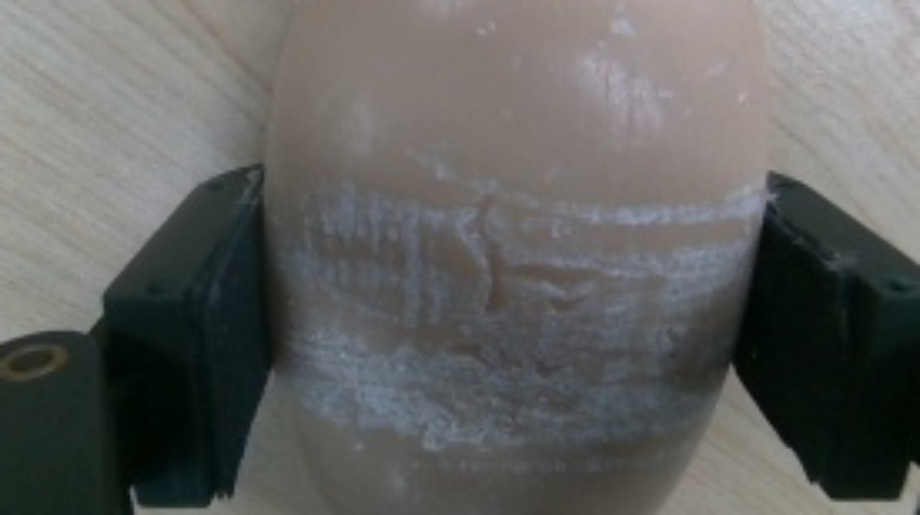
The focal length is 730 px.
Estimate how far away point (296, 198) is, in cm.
7.5
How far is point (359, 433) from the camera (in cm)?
8.0
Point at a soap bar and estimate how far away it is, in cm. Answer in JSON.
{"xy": [516, 209], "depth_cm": 6.9}
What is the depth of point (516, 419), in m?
0.078
